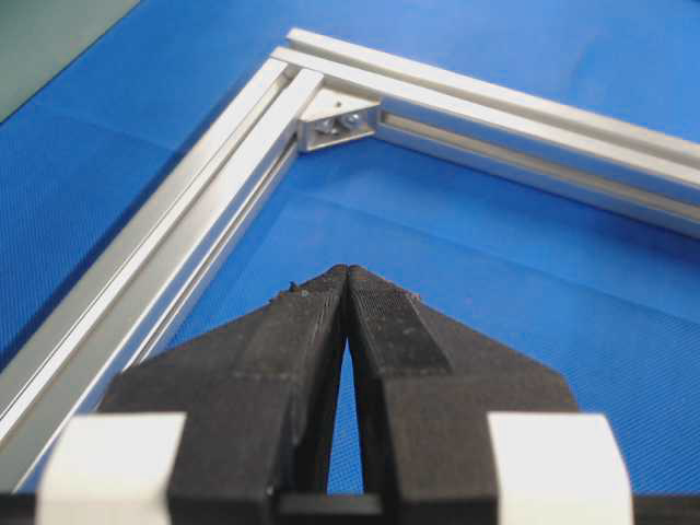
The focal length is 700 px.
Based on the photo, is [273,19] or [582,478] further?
[273,19]

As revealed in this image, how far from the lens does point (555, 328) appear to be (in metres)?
0.267

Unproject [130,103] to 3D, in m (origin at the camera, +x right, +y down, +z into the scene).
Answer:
(-0.102, -0.076, 0.343)

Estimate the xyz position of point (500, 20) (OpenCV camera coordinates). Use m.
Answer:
(0.096, -0.140, 0.410)

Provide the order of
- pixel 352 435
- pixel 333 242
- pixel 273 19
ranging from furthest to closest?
pixel 273 19
pixel 333 242
pixel 352 435

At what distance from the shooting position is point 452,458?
0.217 ft

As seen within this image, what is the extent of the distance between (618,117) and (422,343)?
306mm

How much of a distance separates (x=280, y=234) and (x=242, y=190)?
2.5cm

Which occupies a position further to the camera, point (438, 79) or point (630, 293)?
point (438, 79)

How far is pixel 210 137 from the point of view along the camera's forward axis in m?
0.291

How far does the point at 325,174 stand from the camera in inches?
12.47

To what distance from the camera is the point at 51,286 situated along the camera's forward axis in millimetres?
269

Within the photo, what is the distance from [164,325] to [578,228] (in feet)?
0.585

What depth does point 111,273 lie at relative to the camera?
0.242 m

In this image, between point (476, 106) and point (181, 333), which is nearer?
point (181, 333)

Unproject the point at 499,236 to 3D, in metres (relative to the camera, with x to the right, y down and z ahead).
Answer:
(0.069, -0.009, 0.297)

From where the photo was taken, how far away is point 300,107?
1.010 feet

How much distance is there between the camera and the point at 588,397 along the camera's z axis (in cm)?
24.9

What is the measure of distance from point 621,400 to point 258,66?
0.241m

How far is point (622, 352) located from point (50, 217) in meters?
0.236

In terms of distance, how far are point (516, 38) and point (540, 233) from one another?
15.2 centimetres

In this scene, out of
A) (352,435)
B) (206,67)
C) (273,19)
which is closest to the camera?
(352,435)

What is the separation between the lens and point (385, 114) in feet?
1.073
